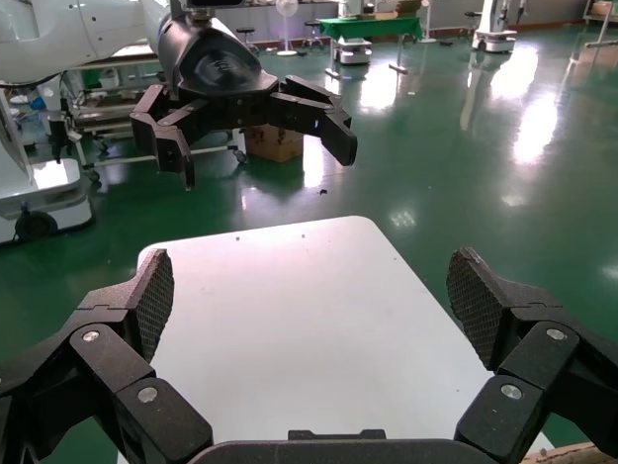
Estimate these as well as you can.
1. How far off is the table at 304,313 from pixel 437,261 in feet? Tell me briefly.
The table at 304,313 lies at a distance from pixel 437,261 of about 4.5 feet.
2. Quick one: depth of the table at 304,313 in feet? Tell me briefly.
The camera is separated from the table at 304,313 by 2.6 feet.
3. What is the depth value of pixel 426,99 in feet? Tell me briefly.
Looking through the camera, pixel 426,99 is about 13.6 feet away.
